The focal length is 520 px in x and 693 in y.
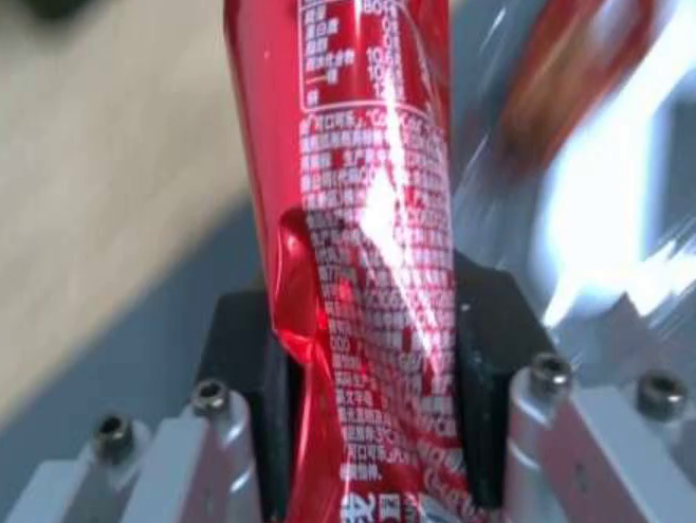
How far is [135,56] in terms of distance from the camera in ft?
0.894

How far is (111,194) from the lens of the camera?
249 mm

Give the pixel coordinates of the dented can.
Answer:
(348, 120)

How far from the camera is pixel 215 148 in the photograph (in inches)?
9.78

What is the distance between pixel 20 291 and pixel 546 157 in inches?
9.69

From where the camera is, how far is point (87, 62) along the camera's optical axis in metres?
0.277

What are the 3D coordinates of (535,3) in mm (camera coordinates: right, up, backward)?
(88, 91, -243)

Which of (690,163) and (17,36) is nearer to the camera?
(690,163)

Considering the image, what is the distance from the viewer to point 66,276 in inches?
9.39

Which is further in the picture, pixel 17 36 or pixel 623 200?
pixel 17 36

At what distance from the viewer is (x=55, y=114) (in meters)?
0.270

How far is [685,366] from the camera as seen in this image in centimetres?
18.5

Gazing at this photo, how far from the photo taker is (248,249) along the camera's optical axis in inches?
9.06

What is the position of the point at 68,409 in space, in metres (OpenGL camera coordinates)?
(-0.124, -0.049, -0.219)

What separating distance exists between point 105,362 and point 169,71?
0.119 m

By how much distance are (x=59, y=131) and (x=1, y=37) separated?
7.8 centimetres

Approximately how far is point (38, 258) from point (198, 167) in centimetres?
8.7
